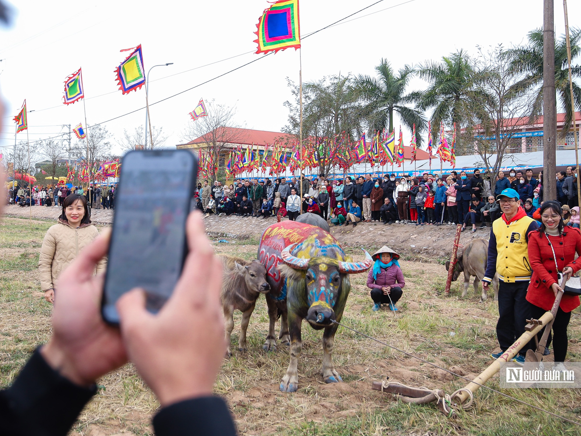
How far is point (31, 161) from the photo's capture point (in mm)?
47485

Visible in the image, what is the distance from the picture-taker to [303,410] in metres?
4.50

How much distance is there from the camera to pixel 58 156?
158 ft

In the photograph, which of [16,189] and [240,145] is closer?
[240,145]

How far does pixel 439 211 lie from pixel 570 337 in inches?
414

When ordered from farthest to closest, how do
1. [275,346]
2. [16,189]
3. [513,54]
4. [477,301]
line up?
[16,189]
[513,54]
[477,301]
[275,346]

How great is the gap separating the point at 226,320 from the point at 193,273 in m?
5.73

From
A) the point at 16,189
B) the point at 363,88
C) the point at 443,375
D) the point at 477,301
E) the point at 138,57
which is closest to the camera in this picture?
the point at 443,375

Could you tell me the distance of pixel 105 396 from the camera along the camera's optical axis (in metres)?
4.58

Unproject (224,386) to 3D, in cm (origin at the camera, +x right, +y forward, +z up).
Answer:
(-72, 498, -183)

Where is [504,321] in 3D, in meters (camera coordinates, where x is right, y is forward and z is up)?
(2.83, 6.15, -1.37)

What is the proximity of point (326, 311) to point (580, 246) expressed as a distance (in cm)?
343

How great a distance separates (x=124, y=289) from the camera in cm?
80

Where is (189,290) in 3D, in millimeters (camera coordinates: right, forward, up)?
(-162, 729, -115)

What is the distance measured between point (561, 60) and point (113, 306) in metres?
28.7

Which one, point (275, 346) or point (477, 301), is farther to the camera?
point (477, 301)

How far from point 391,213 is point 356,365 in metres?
13.2

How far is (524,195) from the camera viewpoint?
14182 mm

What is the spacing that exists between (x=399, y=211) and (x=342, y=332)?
1182 cm

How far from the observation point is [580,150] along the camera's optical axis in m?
22.2

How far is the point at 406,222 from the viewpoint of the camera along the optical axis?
18044mm

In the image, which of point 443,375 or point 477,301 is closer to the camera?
point 443,375

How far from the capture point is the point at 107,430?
3.93m
